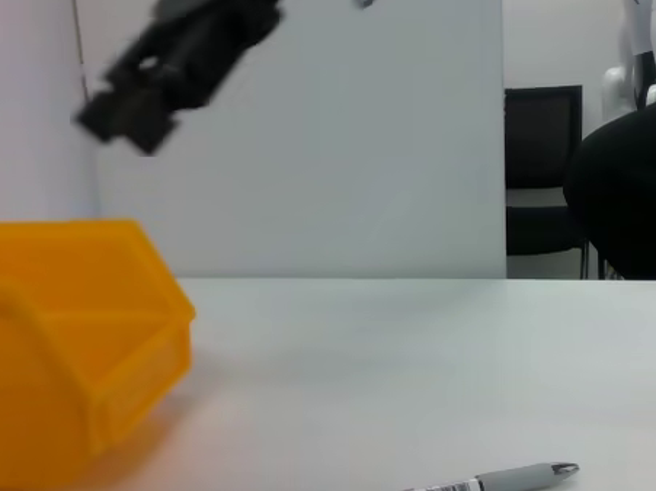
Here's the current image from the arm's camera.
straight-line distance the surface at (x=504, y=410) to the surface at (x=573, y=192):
77.2 cm
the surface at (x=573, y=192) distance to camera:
124.6 cm
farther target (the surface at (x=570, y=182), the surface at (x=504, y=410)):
the surface at (x=570, y=182)
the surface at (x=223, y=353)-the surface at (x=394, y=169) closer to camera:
the surface at (x=223, y=353)
